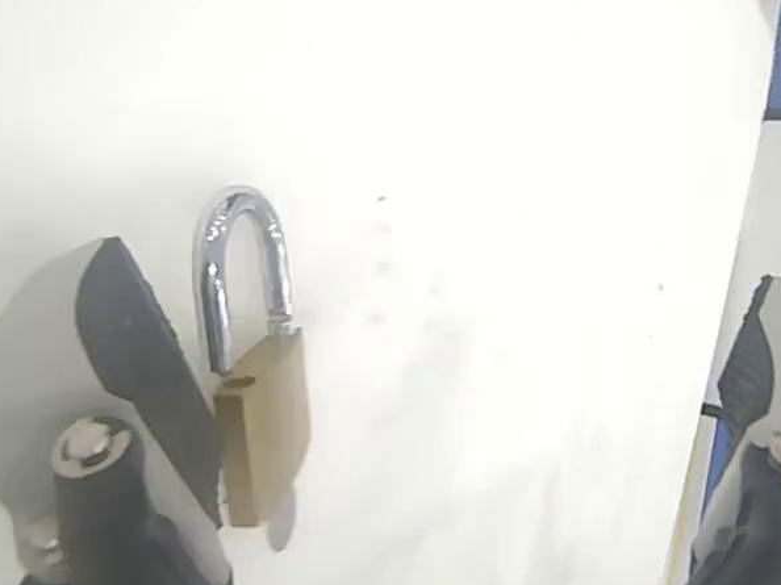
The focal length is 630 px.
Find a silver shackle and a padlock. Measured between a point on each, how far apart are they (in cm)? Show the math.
Silver shackle: pixel (218, 220), depth ~ 15.1 cm
Padlock: pixel (260, 404), depth ~ 14.8 cm
Offset across the image ~ 4.5 cm
Depth offset = 15.1 - 14.8 = 0.3 cm
Straight-line distance = sqrt(offset across the image**2 + depth offset**2) = sqrt(4.5**2 + 0.3**2) = 4.5 cm
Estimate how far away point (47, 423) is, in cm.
7.9
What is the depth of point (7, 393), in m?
0.079
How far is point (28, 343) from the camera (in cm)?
8.3
